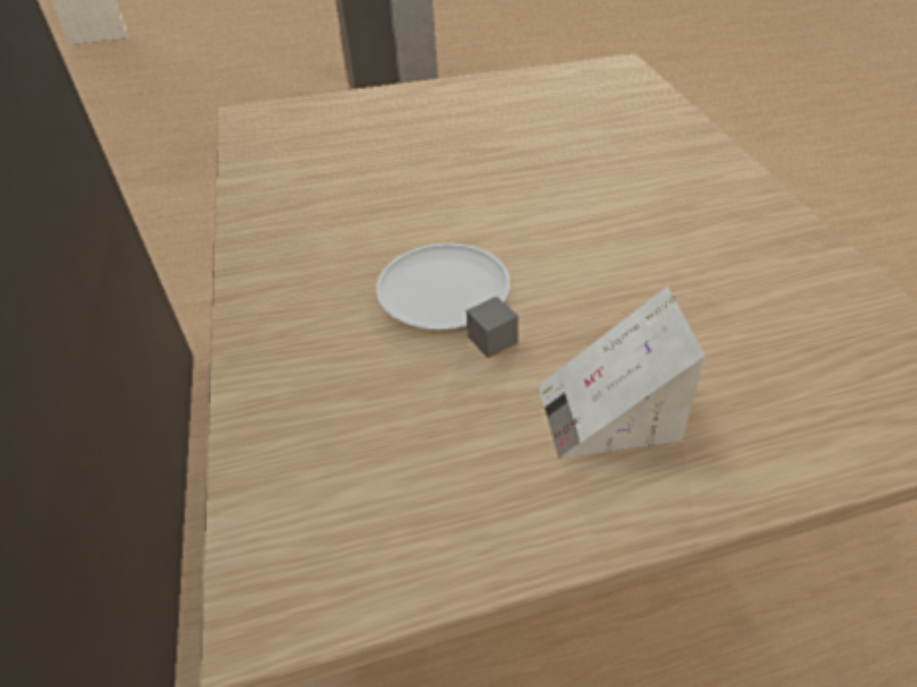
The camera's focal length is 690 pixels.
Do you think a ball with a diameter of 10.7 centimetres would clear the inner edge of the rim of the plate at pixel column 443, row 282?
yes
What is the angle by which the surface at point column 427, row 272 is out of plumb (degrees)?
90
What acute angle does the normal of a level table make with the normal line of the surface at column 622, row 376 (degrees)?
44
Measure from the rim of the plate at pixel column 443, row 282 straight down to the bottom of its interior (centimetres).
1.0
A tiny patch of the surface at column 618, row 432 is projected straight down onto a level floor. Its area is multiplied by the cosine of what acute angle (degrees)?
90
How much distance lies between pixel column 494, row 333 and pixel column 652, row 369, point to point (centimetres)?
19.5
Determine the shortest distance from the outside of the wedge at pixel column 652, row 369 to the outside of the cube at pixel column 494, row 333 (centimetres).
6.7
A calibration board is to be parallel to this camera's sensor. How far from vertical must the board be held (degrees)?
44
